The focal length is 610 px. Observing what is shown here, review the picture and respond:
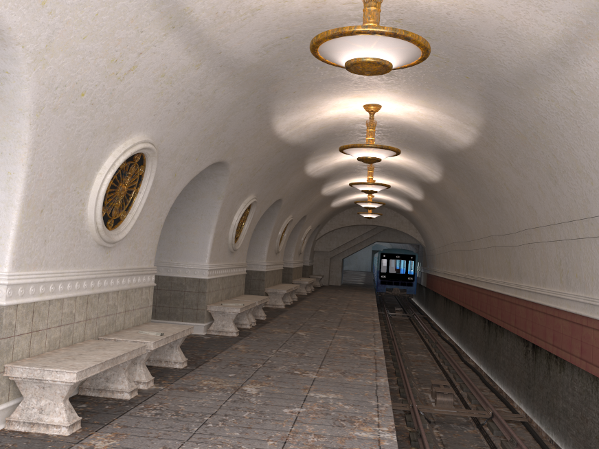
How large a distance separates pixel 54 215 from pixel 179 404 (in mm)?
2148

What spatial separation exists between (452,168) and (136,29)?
8959 mm

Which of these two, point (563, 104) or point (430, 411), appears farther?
point (430, 411)

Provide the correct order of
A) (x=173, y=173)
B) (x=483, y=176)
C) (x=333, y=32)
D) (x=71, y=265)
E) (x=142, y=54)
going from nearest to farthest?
(x=333, y=32) → (x=142, y=54) → (x=71, y=265) → (x=173, y=173) → (x=483, y=176)

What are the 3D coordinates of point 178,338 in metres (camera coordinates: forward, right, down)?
(7.31, -1.44, 1.36)

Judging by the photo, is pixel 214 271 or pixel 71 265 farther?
pixel 214 271

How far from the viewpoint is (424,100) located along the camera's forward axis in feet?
29.6

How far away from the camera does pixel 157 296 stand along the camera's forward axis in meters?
10.8

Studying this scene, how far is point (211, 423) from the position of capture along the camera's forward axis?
537 centimetres

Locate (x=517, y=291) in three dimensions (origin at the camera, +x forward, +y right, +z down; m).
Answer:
(11.30, 4.05, 1.24)

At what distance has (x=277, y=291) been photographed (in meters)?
16.7

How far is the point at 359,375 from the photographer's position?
7967mm

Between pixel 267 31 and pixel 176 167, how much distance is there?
2310mm

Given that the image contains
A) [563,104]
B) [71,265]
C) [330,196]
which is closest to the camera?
[71,265]

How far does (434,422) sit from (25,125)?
26.9 ft

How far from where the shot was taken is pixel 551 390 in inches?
367

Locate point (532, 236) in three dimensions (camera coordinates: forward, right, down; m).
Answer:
(9.95, 3.82, 0.20)

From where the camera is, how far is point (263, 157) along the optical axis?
35.8ft

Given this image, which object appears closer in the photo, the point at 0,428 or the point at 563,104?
the point at 0,428

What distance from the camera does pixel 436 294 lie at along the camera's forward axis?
2567 cm

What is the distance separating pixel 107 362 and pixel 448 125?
671cm

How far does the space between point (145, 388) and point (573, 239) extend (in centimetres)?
567

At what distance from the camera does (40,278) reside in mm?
5280
